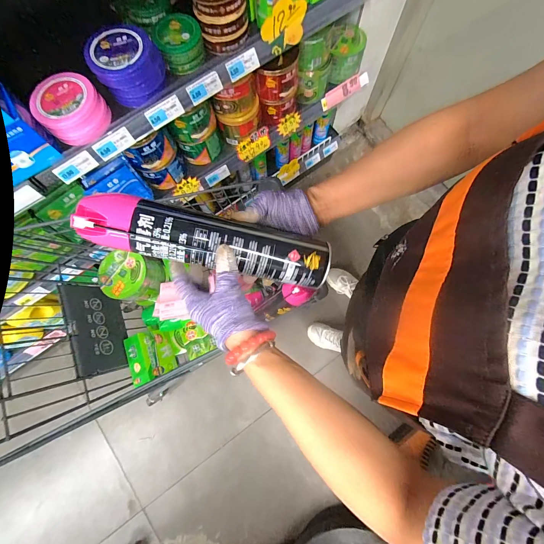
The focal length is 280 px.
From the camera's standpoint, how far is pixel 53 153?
0.556 metres

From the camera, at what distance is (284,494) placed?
111.4 cm

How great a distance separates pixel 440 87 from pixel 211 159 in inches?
45.89

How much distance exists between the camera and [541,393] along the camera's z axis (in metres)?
0.143

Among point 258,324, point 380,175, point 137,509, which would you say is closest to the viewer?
point 258,324

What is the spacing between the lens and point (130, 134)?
1.982 ft

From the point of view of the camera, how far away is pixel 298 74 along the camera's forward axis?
0.857m

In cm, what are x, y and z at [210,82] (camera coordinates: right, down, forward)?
(-13.9, -42.7, 62.6)

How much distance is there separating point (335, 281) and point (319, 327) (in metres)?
0.224

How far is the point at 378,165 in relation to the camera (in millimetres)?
339

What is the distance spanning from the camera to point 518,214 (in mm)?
174

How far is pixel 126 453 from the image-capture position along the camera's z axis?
1191 millimetres

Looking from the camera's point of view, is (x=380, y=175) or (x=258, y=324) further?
(x=380, y=175)

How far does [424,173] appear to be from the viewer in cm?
33.4

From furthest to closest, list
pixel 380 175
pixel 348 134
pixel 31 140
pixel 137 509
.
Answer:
pixel 348 134
pixel 137 509
pixel 31 140
pixel 380 175

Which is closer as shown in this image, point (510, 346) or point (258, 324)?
point (510, 346)

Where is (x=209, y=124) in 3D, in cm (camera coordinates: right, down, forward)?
(-17.6, -41.8, 78.5)

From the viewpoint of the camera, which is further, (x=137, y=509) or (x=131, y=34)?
(x=137, y=509)

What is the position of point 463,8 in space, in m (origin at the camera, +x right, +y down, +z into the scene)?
(0.708, -0.975, 1.026)

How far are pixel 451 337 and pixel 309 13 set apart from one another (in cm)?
80.4

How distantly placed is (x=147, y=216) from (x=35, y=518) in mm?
1685

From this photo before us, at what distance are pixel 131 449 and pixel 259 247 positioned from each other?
51.06 inches

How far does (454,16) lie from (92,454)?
232.2 cm
